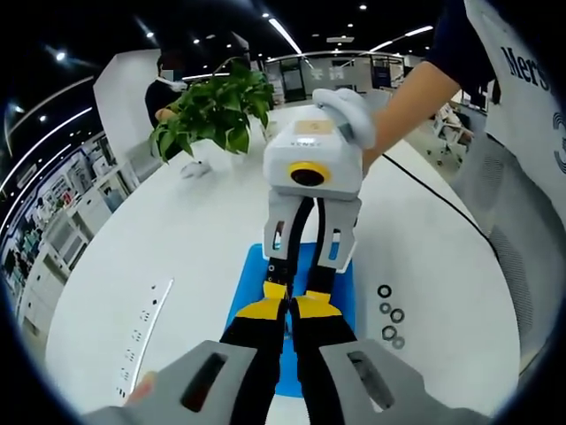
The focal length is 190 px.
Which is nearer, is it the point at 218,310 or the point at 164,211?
the point at 218,310

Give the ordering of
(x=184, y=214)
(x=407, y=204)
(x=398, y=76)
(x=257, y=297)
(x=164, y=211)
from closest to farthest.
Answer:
(x=257, y=297)
(x=407, y=204)
(x=184, y=214)
(x=164, y=211)
(x=398, y=76)

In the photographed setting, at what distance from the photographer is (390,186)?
0.357 metres

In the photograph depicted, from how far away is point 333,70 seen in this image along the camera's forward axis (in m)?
4.612

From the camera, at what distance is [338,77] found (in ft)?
15.542

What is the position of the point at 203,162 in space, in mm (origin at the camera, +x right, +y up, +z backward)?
(-280, 172, -576)

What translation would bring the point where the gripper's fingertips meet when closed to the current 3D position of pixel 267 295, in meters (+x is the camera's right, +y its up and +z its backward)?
(-0.019, -0.013, -0.034)

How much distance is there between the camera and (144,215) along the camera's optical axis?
1.522 feet

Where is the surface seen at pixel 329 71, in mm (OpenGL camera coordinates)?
(1423, 4625, -4673)

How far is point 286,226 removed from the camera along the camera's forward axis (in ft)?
0.546

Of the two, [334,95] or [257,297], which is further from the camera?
[257,297]

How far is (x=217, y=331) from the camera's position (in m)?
0.190

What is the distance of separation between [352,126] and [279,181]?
6.8 cm

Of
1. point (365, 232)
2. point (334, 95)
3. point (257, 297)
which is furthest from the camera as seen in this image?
point (365, 232)

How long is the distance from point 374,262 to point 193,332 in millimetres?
268

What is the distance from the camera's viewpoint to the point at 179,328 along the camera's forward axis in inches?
7.56

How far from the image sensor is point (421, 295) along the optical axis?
0.570 ft

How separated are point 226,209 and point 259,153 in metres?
0.308

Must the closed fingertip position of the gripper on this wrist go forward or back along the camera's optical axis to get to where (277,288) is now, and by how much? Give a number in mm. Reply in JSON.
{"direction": "forward", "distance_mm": 35}

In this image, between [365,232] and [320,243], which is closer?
[320,243]

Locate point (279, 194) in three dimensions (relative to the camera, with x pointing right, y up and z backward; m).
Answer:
(-0.006, 0.017, -0.174)

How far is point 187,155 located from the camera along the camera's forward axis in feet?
2.931

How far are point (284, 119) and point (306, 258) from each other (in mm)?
1007

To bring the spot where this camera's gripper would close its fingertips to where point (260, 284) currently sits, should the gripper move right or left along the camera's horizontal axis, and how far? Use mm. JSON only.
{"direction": "left", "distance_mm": 36}

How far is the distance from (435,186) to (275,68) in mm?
6728

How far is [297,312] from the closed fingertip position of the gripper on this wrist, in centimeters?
2.5

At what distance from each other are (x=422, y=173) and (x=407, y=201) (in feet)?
0.467
